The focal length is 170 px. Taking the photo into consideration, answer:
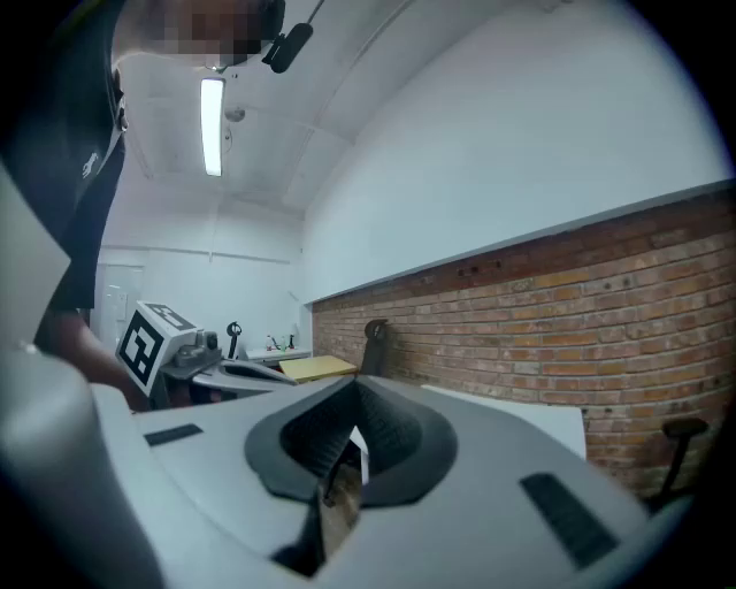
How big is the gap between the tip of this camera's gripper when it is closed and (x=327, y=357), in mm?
1870

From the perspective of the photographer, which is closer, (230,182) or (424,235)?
(424,235)

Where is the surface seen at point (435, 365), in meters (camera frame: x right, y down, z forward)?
(0.403, 0.404, 0.897)

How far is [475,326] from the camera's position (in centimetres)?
74.2

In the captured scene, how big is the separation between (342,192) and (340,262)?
33.32 inches

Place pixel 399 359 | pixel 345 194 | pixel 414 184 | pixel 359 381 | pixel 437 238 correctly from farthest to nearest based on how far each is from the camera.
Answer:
1. pixel 345 194
2. pixel 399 359
3. pixel 414 184
4. pixel 437 238
5. pixel 359 381

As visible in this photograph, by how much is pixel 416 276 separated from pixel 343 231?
942 mm

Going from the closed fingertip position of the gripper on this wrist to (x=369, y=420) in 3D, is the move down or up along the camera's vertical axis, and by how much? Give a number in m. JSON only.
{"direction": "down", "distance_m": 0.023}

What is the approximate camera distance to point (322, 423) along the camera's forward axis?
7.4 centimetres

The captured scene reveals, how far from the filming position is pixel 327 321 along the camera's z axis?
213.3cm

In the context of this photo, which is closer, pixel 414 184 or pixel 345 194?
pixel 414 184

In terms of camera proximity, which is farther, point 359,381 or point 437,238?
point 437,238

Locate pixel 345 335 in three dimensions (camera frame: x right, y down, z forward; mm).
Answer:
(-180, 427, 1735)

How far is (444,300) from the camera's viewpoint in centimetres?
89.4

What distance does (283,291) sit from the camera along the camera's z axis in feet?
8.348

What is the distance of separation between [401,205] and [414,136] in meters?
0.546

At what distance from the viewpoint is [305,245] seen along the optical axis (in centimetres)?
273.2

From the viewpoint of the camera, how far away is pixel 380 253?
116.8 centimetres

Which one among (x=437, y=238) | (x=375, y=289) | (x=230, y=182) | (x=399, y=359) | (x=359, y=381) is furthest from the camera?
(x=230, y=182)

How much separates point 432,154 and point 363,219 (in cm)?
70.7

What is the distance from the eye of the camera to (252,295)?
7.450 ft

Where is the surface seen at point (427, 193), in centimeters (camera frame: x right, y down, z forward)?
(35.5, -55.3, 86.1)

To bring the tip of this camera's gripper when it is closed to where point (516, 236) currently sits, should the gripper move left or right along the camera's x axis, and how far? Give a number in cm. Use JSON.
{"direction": "right", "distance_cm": 57.7}

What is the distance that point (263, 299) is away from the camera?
2353 mm

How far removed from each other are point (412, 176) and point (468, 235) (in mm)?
577

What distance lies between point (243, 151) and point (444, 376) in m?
3.210

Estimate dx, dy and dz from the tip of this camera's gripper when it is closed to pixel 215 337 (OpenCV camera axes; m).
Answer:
(-0.179, 0.003, 0.071)
